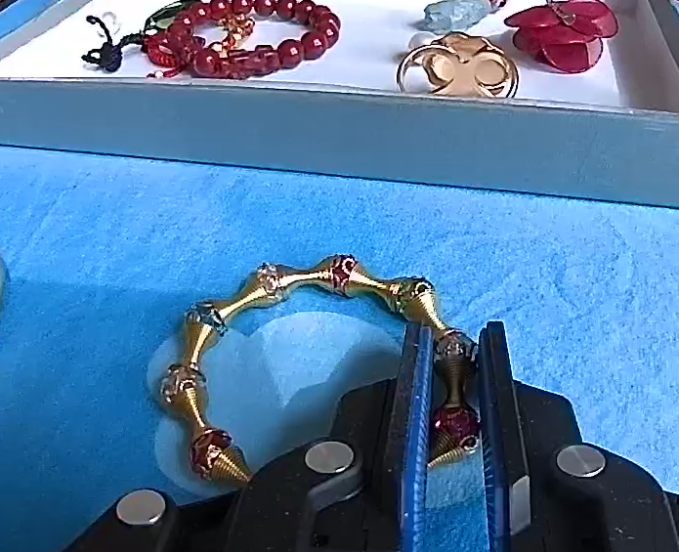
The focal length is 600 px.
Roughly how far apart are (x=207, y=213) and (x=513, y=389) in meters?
0.116

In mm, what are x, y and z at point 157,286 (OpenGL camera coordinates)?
(-50, -4, -161)

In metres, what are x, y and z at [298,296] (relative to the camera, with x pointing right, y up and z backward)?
(-0.011, -0.005, -0.154)

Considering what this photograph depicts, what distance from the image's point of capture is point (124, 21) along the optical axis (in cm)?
30.0

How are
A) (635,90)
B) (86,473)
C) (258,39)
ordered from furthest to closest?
(258,39) → (635,90) → (86,473)

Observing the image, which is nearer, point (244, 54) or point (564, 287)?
point (564, 287)

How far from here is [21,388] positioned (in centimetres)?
13.9

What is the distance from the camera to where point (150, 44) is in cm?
26.2

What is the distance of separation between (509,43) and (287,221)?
0.460 feet

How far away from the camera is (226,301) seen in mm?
149

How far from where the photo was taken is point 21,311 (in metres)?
0.158

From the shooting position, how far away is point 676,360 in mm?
125

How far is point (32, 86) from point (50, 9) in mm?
92

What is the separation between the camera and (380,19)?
0.890 ft

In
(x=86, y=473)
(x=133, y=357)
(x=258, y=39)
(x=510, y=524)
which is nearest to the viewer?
(x=510, y=524)

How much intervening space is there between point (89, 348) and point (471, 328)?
0.318ft

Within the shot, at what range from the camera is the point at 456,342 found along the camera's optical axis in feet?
0.435

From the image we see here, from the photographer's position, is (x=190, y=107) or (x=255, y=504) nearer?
(x=255, y=504)

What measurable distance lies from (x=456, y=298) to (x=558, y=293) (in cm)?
2.6

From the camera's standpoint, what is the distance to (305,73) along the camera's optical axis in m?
0.237

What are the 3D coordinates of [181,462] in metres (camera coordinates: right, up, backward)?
(-0.035, -0.040, -0.123)

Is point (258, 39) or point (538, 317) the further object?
point (258, 39)

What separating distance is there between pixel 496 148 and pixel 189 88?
9.5 cm
